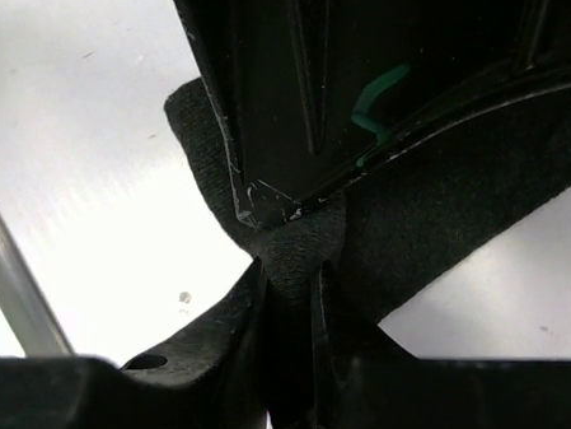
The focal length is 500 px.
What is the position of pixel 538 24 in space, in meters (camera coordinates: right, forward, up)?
(0.037, 0.071, 0.028)

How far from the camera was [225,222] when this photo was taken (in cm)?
14.5

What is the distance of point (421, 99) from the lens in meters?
0.093

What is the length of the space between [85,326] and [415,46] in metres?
0.145

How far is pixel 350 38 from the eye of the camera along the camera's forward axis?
0.303ft

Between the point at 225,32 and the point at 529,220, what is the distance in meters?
0.103

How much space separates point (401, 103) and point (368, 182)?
52 mm

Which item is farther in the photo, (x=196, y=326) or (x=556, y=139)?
(x=556, y=139)

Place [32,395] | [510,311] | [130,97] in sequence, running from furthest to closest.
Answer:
[130,97] > [510,311] > [32,395]

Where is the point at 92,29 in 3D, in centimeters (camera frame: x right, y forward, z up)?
(-6.7, 17.6, 6.4)

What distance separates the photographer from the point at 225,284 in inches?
6.53

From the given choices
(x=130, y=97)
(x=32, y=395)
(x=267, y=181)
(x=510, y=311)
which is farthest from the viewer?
(x=130, y=97)

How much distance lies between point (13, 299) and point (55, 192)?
4.1 cm

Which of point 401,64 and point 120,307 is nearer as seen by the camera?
point 401,64

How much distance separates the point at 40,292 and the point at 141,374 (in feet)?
0.438

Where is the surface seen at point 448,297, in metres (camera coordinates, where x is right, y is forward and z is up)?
(0.050, 0.150, -0.025)

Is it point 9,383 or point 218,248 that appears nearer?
point 9,383

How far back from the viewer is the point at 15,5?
18.3 cm

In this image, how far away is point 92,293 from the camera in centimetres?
17.6

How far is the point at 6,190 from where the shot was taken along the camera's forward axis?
18.3 cm

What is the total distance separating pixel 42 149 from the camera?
7.09 inches

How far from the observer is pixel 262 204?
0.131 meters

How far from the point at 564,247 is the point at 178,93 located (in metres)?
0.120
